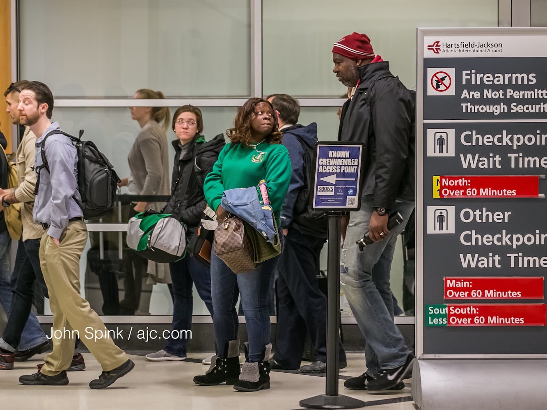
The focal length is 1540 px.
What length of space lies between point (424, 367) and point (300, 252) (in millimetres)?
3021

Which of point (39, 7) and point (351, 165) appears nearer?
point (351, 165)

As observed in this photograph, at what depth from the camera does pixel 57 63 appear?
47.1ft

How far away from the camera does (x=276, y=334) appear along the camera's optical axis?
11961 mm

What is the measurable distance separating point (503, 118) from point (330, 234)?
116 centimetres

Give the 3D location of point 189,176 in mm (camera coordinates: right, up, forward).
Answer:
(-665, 226, 12207)

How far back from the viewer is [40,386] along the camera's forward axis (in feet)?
34.4

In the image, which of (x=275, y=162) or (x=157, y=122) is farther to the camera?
(x=157, y=122)

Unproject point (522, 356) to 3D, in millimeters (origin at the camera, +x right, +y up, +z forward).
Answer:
(1379, -839, 8571)

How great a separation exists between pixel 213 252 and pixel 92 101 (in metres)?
4.37

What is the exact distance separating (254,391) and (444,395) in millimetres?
1983

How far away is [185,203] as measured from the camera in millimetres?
12160

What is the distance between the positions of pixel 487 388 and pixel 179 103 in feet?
20.6

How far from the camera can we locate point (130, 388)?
407 inches

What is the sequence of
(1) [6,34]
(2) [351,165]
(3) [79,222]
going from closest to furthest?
(2) [351,165]
(3) [79,222]
(1) [6,34]

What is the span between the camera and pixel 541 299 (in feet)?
28.1

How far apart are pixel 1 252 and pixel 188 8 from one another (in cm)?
331

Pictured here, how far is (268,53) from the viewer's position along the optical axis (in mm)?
14094

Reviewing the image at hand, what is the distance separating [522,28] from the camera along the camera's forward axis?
852 centimetres

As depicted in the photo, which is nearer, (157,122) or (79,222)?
(79,222)

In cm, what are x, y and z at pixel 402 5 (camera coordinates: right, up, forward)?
(118, 183, 1420)

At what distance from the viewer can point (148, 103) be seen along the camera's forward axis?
14.1 metres

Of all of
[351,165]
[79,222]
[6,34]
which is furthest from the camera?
[6,34]
